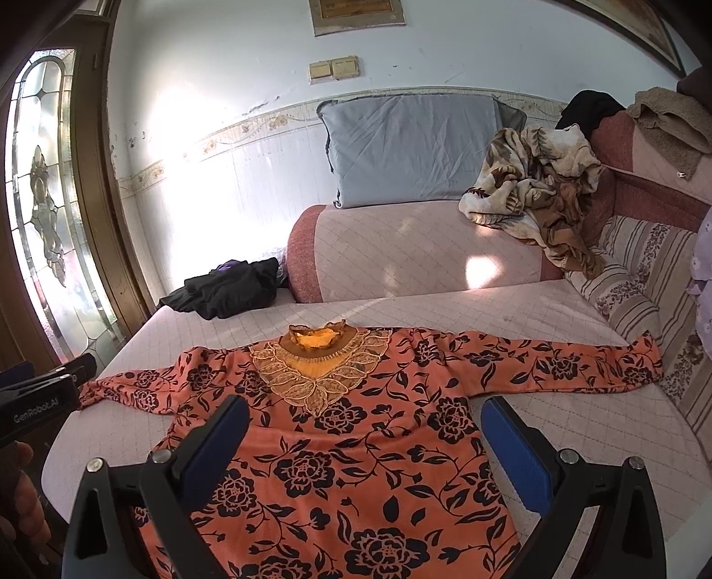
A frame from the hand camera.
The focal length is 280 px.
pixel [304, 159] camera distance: 94 cm
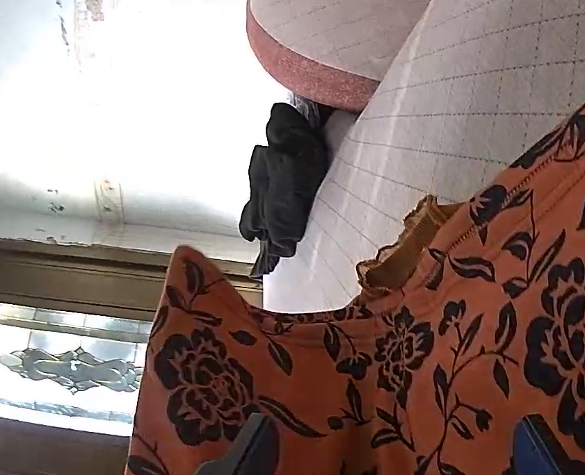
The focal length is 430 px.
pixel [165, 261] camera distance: 126 cm
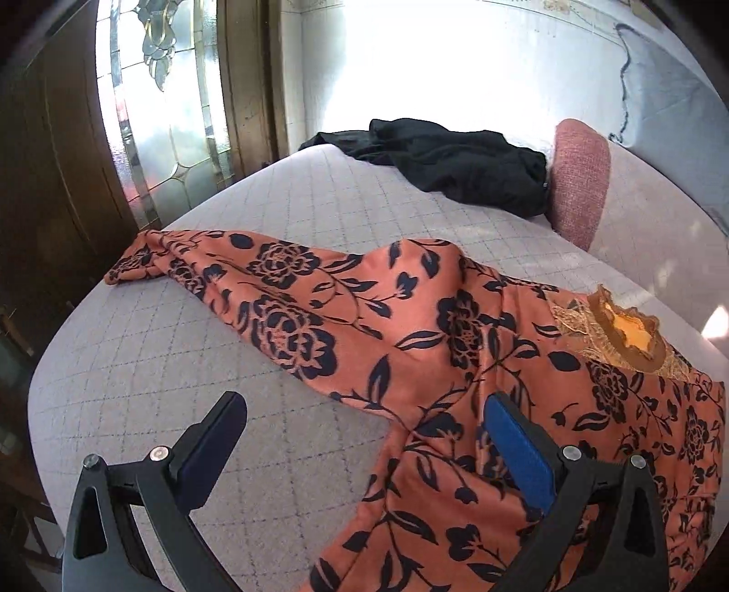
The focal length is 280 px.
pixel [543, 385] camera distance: 17 cm
